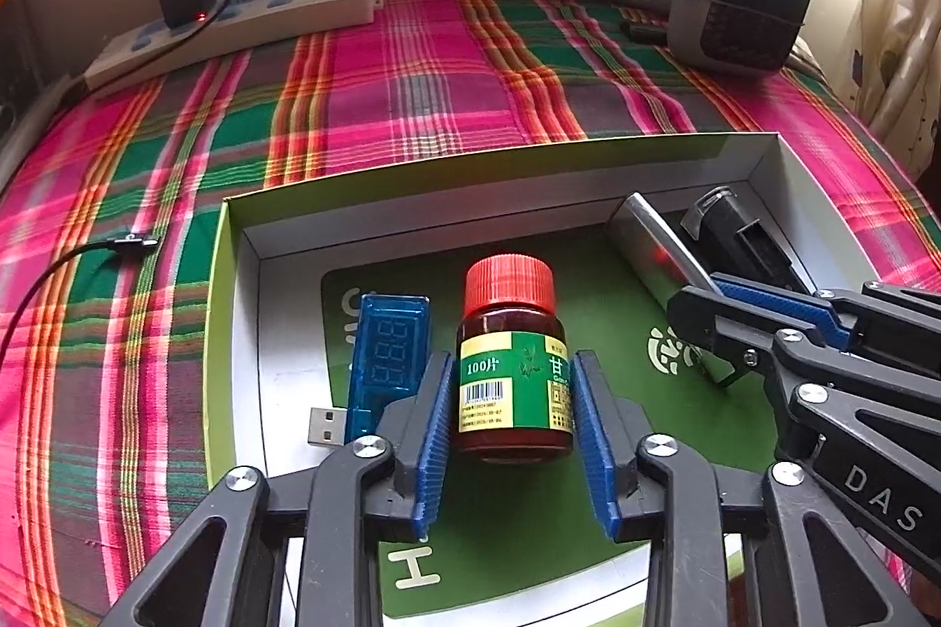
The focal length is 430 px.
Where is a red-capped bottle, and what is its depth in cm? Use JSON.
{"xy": [512, 397], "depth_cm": 9.5}
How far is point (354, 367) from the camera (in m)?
0.113
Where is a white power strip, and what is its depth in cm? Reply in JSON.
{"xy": [329, 0], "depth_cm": 25.0}
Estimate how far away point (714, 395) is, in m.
0.136
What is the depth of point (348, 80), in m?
0.224
